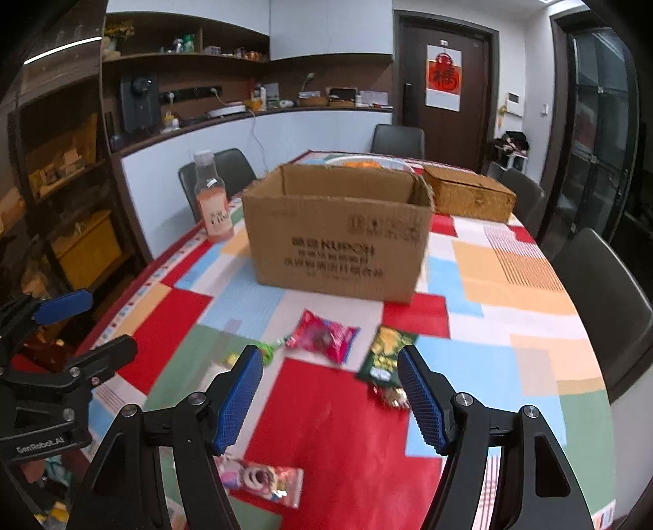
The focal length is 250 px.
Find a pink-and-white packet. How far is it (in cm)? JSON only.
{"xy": [265, 477], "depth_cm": 16.6}
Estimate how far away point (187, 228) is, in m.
1.103
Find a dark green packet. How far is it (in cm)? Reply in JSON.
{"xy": [386, 355], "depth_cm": 27.1}
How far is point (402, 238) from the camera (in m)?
0.274
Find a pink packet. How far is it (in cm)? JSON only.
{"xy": [325, 334], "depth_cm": 28.1}
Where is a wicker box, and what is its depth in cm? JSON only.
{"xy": [469, 196], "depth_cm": 54.2}
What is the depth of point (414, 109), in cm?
188.0
